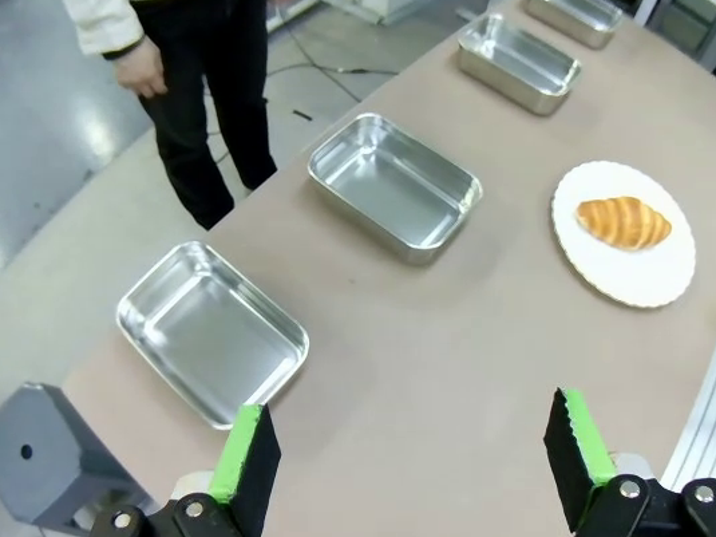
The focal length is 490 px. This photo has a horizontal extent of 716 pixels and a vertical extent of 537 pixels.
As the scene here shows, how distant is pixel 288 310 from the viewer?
0.524 meters

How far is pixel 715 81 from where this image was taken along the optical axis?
2.580 ft

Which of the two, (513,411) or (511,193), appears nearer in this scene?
(513,411)

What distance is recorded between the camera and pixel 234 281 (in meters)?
0.501

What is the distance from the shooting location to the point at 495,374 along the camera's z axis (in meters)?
0.499

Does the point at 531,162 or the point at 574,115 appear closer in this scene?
the point at 531,162

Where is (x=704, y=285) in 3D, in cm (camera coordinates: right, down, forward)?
(48.5, 2.1, 55.9)

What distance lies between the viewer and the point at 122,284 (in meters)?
1.526

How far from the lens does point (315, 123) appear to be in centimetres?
184.5

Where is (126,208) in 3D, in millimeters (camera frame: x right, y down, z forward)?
(-859, -226, 1656)

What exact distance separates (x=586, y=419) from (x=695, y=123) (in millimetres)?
871

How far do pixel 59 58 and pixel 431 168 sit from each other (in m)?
2.434

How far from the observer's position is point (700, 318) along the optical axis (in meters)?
0.537

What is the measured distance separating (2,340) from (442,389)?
1.648 meters

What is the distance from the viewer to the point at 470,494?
0.440 metres

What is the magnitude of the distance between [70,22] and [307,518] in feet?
9.593

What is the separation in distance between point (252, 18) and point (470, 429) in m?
0.923

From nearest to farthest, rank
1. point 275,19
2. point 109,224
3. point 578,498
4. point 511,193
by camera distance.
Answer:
point 578,498, point 511,193, point 109,224, point 275,19

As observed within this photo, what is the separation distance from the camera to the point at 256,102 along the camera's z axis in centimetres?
123.1

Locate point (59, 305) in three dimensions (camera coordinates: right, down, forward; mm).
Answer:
(-1046, 124, 1477)

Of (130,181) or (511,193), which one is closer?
(511,193)

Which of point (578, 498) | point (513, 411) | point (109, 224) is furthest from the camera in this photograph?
point (109, 224)

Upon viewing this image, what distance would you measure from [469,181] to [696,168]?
448 mm
